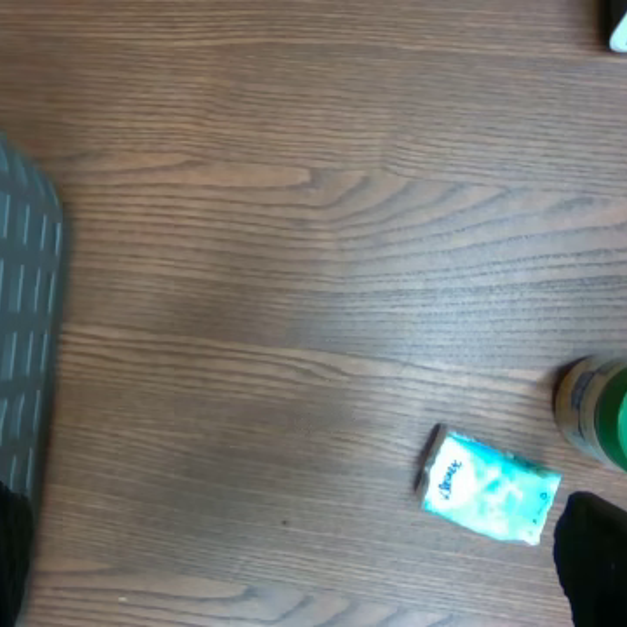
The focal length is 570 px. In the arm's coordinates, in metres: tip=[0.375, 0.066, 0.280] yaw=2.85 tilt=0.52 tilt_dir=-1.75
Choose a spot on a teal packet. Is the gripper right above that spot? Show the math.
Teal packet: at (485, 488)
Going straight down, the gripper lands at: (314, 390)
Gap right in the picture ≈ 0.105 m
Gap up in the picture ≈ -0.056 m
Picture right, in the arm's axes = (cos(yaw), sin(yaw)) = (cos(2.85), sin(2.85)) = (-0.958, 0.287)
Picture up, in the arm's axes = (-sin(yaw), cos(yaw)) = (-0.287, -0.958)
Move = gap right × picture right + gap up × picture up = 0.105 × (-0.958, 0.287) + (-0.056) × (-0.287, -0.958) = (-0.085, 0.084) m
New position = tip + move = (0.375, 0.066) + (-0.085, 0.084) = (0.290, 0.150) m
Length of the move = √((-0.085)² + 0.084²) = 0.120 m
Lined up (within 0.02 m)? 0.120 ≥ 0.02, so no
